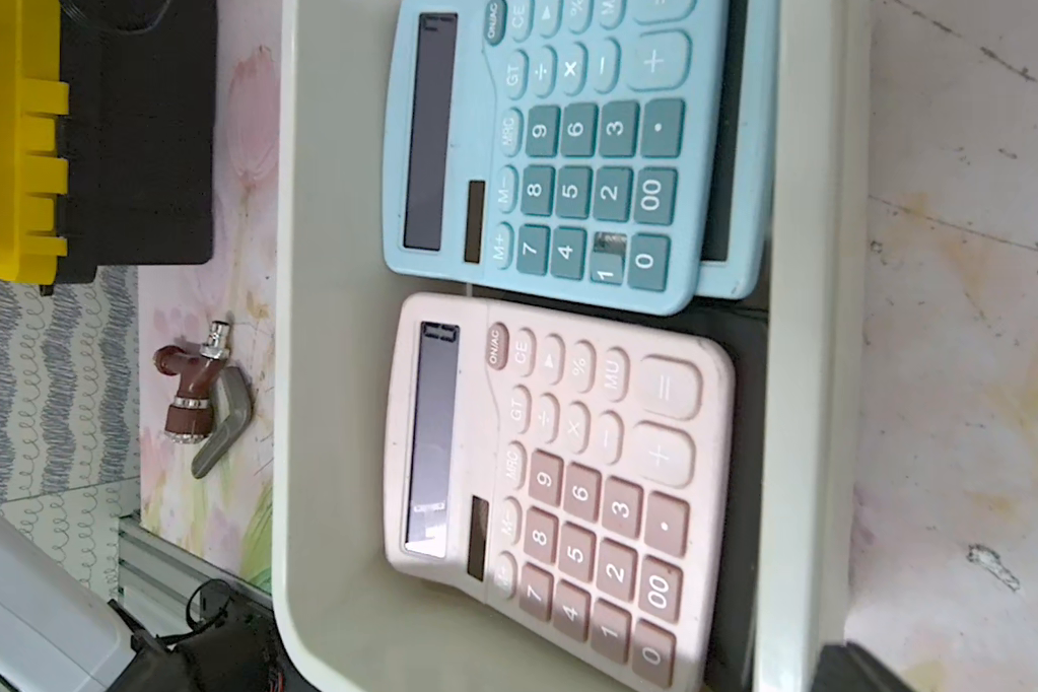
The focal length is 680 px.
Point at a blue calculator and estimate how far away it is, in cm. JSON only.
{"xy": [579, 82], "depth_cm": 25.6}
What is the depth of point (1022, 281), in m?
0.241
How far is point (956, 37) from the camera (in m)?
0.253
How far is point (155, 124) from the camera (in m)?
0.569
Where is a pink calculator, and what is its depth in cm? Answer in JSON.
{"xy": [559, 421], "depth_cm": 26.2}
